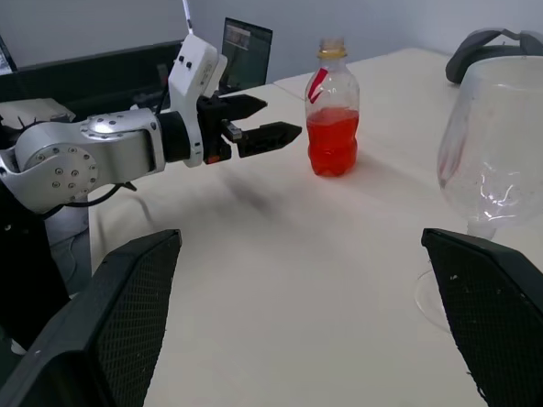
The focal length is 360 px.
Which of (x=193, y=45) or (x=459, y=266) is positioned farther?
(x=193, y=45)

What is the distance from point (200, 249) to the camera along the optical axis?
14.66 inches

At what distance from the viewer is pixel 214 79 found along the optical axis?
353 mm

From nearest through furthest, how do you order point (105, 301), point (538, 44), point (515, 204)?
point (105, 301), point (515, 204), point (538, 44)

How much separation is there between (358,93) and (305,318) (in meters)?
0.27

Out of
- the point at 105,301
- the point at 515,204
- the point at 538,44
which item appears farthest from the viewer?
the point at 538,44

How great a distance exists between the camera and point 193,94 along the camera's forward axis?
1.140 ft

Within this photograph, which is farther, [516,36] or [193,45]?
[516,36]

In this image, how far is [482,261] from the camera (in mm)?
77

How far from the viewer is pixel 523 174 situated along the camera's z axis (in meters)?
0.18

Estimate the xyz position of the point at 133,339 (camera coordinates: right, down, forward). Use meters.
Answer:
(-0.026, 0.026, 0.069)

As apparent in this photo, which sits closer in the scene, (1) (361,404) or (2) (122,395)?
(2) (122,395)

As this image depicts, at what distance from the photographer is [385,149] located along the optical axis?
519 millimetres

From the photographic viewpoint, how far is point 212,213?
1.394 feet

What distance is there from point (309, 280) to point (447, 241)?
9.57 inches

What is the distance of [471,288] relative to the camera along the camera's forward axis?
0.08 meters

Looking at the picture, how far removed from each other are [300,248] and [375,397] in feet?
0.51

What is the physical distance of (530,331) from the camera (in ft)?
0.21

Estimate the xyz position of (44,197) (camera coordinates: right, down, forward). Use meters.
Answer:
(-0.195, -0.005, 0.307)

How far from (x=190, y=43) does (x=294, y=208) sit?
20.4 centimetres

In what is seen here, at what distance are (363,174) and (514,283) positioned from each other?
1.344 feet

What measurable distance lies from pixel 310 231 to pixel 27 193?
0.26 meters

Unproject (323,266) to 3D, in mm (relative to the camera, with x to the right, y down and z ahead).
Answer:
(49, 59, 339)
